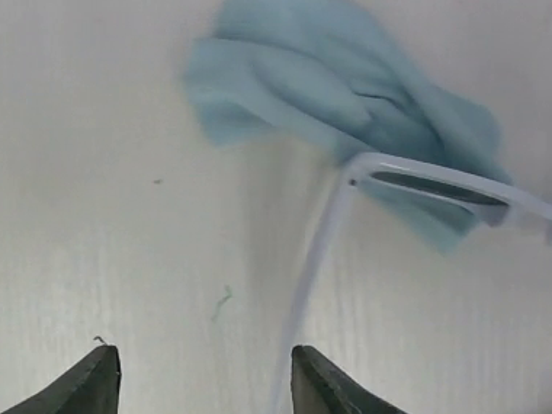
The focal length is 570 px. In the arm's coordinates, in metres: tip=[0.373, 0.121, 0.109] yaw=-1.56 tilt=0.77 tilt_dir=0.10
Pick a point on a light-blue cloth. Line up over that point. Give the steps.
Light-blue cloth: at (294, 61)
Where the gripper would land: (225, 303)
Offset right in the image ~ 0.026 m
Offset up in the image ~ 0.096 m
Image right, in the arm's axes = (cos(yaw), sin(yaw)) = (cos(-1.56), sin(-1.56)) = (0.011, -1.000)
Image up, in the arm's axes = (-sin(yaw), cos(yaw)) = (1.000, 0.011)
Move = offset right * image right + offset up * image up = 0.026 * (0.011, -1.000) + 0.096 * (1.000, 0.011) = (0.096, -0.025) m
New position = tip + move = (0.373, 0.121) + (0.096, -0.025) = (0.469, 0.096) m
Distance to move = sqrt(0.096**2 + (-0.025)**2) = 0.099 m
Lined up before moving (within 0.02 m)? 0.099 >= 0.02, so no
